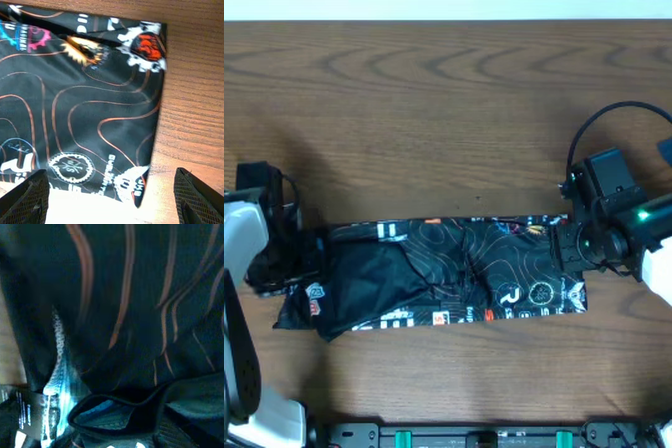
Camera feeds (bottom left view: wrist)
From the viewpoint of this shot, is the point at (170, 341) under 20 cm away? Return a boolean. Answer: True
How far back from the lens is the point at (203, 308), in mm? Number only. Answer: 93
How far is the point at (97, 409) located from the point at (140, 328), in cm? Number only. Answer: 4.4
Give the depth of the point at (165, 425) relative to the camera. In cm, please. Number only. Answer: 7.7
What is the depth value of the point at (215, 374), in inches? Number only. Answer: 4.1
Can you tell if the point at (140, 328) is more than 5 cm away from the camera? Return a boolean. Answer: True
